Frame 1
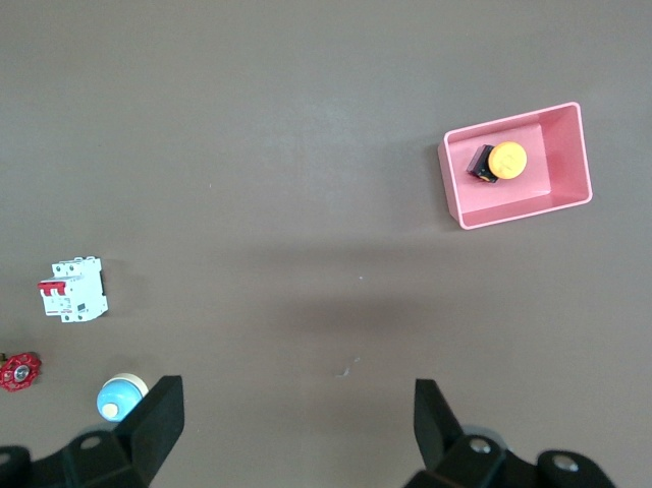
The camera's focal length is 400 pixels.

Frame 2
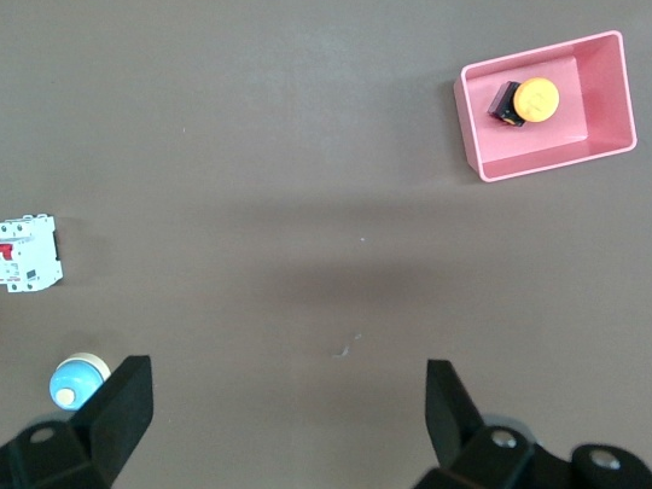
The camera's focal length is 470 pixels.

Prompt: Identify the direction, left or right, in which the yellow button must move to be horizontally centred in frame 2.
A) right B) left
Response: B

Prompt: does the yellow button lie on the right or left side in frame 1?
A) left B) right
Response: B

